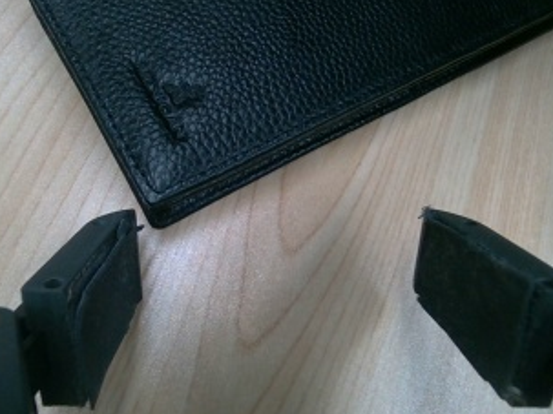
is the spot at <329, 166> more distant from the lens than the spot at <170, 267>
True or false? true
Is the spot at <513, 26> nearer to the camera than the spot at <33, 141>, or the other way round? the spot at <33, 141>
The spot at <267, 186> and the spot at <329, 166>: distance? 21 millimeters
